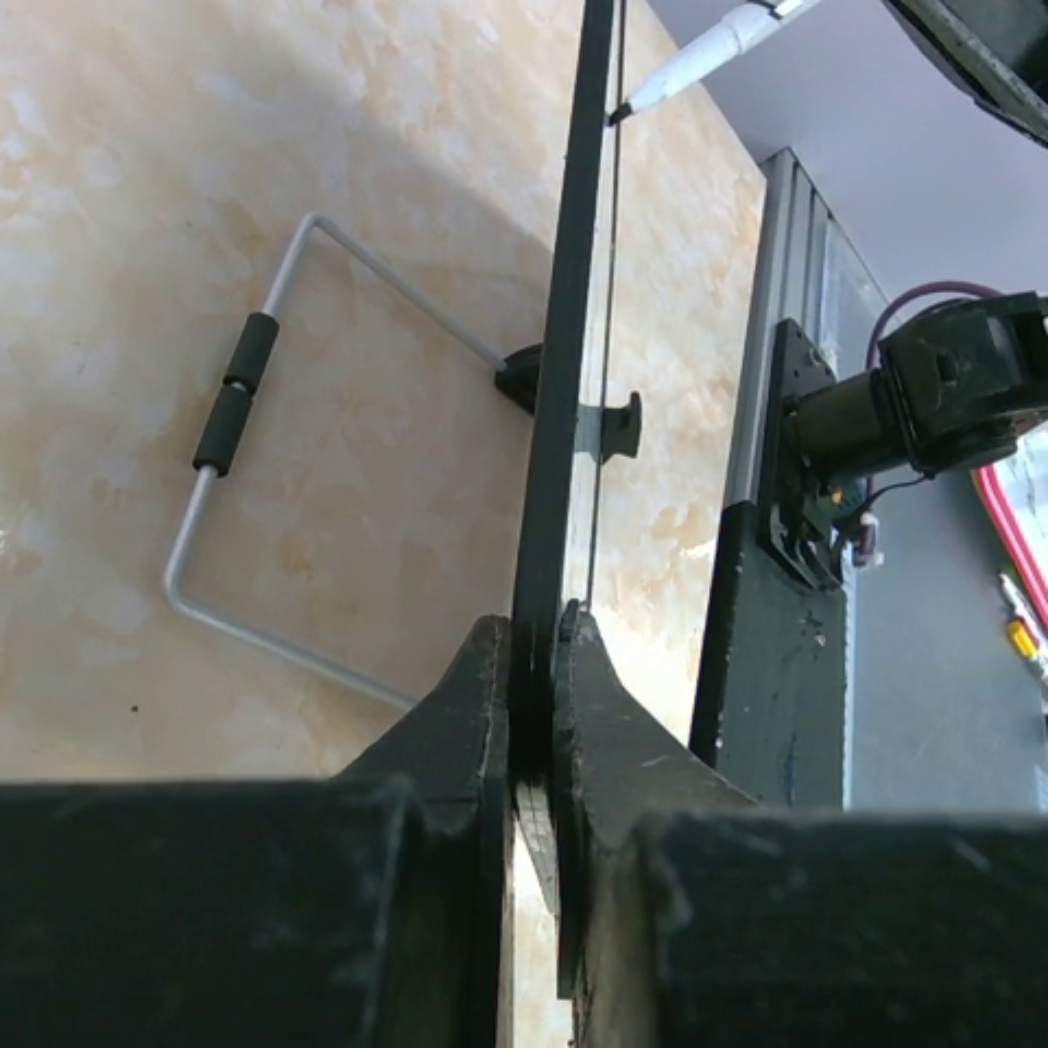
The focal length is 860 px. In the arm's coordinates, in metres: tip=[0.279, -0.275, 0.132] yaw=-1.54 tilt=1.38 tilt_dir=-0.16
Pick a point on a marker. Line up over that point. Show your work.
Marker: pixel (704, 60)
Spot straight below the gripper: (224, 730)
Error right in the picture ≈ 0.028 m
Error up in the picture ≈ 0.145 m
Picture right, in the arm's axes = (cos(yaw), sin(yaw)) = (cos(-1.54), sin(-1.54)) = (0.031, -1.000)
Picture up, in the arm's axes = (-sin(yaw), cos(yaw)) = (1.000, 0.031)
Move = error right * picture right + error up * picture up = 0.028 * (0.031, -1.000) + 0.145 * (1.000, 0.031) = (0.146, -0.024) m
Target = tip + move = (0.279, -0.275) + (0.146, -0.024) = (0.425, -0.299) m
Length of the move = sqrt(0.146^2 + (-0.024)^2) = 0.148 m
Already lined up (within 0.02 m)? 0.148 >= 0.02, so no
